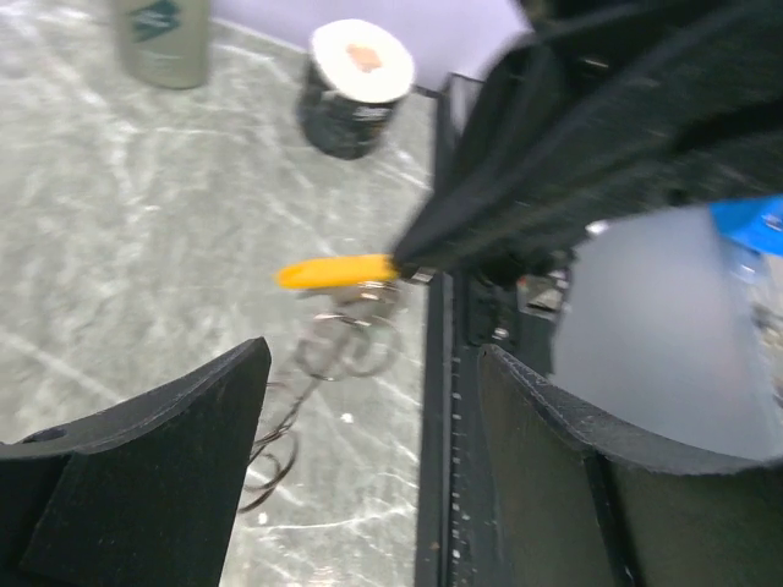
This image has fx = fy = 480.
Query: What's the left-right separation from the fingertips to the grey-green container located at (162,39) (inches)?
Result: It's 8.2 inches to the left.
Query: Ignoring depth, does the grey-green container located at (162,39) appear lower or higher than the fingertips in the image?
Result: In the image, the grey-green container located at (162,39) appears higher than the fingertips.
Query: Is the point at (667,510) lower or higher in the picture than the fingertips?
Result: In the picture, the point at (667,510) appears lower than the fingertips.
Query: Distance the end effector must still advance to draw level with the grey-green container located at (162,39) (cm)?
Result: That'd be 37.3 centimeters.
